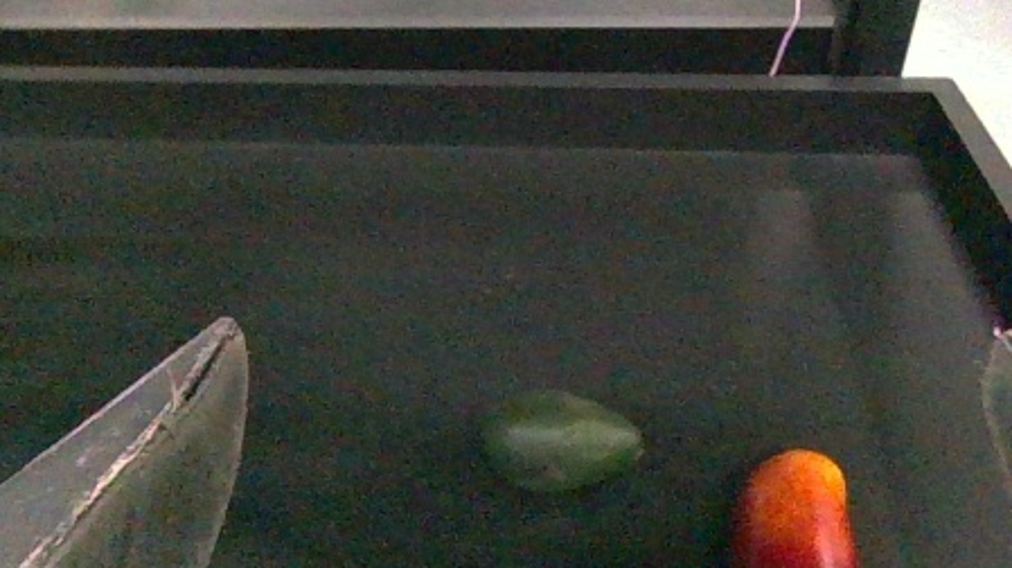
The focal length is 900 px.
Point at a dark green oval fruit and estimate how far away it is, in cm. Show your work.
Pixel: (553, 440)
Edges: (485, 440), (641, 440)
Size in pixels = 641 - 485 = 156 px
Physical size ≈ 9.3 cm
Distance from the camera = focal length × physical size / size in pixels = 900 × 9.3 / 156 = 53.7 cm
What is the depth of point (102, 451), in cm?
7.5
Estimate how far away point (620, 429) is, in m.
0.539
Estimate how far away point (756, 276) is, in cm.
71.2
